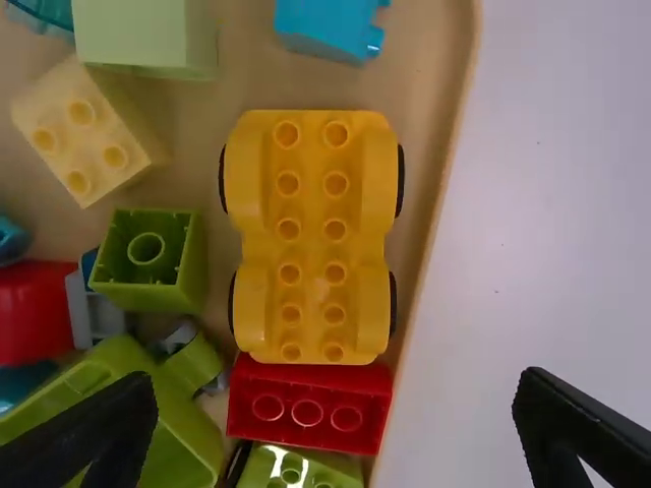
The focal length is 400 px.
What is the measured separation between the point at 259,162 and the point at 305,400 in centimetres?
9.3

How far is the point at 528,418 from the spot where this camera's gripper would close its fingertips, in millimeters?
44

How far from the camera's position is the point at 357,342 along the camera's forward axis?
14.2 centimetres

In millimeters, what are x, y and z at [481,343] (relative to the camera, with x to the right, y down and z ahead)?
(67, 43, 180)

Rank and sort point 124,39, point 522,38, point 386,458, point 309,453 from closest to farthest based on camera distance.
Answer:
point 124,39
point 522,38
point 309,453
point 386,458

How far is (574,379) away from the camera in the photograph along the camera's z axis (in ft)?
0.604

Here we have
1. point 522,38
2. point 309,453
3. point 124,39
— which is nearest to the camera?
point 124,39

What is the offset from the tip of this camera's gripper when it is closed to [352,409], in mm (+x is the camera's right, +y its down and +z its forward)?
(7, 31, 65)

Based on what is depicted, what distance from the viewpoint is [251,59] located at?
144mm

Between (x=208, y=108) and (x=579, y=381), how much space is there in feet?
0.665

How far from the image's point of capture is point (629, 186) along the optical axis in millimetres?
158

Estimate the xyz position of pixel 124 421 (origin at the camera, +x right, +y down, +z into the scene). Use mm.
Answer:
(-44, 36, 82)

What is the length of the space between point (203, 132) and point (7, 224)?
0.080 meters

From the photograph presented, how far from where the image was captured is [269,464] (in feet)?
0.551

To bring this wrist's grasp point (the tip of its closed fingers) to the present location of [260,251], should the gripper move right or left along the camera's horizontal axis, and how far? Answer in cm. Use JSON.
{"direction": "left", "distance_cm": 2.6}

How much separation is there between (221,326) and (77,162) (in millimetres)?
84

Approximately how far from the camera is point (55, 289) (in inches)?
5.98

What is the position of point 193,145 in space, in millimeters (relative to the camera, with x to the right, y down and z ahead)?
(-54, -40, 153)

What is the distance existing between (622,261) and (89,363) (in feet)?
0.695

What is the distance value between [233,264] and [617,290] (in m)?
0.166

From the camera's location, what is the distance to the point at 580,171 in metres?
0.156

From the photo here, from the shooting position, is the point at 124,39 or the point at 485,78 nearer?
the point at 124,39

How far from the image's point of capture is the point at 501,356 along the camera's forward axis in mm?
181

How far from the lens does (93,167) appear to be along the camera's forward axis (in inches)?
5.32

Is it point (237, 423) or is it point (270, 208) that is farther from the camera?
point (237, 423)

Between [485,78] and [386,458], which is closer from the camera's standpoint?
[485,78]

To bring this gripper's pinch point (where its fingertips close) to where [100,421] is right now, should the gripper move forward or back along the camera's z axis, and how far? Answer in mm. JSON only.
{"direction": "back", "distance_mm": 22}
